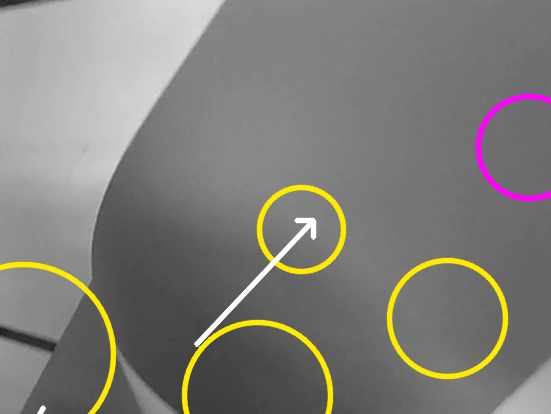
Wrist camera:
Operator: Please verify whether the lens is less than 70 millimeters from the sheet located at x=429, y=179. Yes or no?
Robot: No
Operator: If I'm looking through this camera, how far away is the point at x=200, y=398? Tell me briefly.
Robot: Around 149 millimeters.
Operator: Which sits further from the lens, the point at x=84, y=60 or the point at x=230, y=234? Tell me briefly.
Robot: It would be the point at x=84, y=60.
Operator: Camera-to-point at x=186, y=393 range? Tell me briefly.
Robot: 152 millimeters, roughly.
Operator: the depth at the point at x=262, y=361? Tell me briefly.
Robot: The depth is 141 millimeters.
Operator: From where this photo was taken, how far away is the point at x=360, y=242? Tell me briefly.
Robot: About 129 millimeters from the camera.
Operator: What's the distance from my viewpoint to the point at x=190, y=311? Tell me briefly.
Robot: Roughly 151 millimeters from the viewpoint.
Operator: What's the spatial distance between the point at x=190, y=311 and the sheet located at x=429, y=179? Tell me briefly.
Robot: Estimated: 65 millimeters.
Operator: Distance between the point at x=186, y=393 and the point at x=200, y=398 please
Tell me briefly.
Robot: Around 4 millimeters, point to point.
